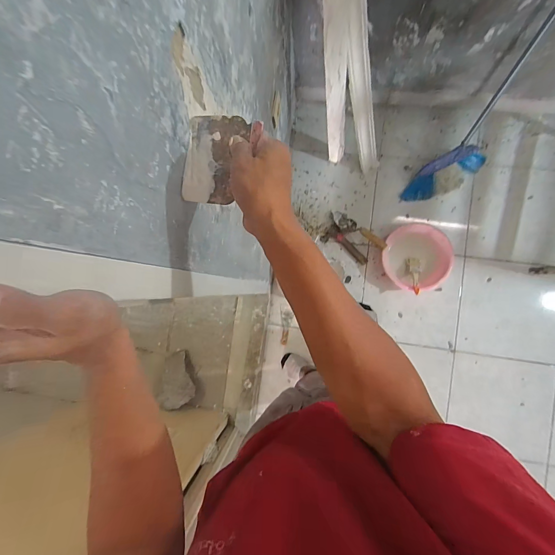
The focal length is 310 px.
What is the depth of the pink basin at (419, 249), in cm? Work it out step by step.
Endpoints: (381, 256), (453, 256)
True span ≈ 30.0 cm
Span in pixels = 453 − 381 = 72 px
Distance = focal length × true span / span in pixels = 310 × 30.0 / 72 = 129.2 cm
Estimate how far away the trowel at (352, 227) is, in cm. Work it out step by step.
Endpoints: (331, 214), (384, 249)
True span ≈ 27.2 cm
Span in pixels = √((384 − 331)² + (249 − 214)²) = 64 px
Distance = focal length × true span / span in pixels = 310 × 27.2 / 64 = 131.8 cm
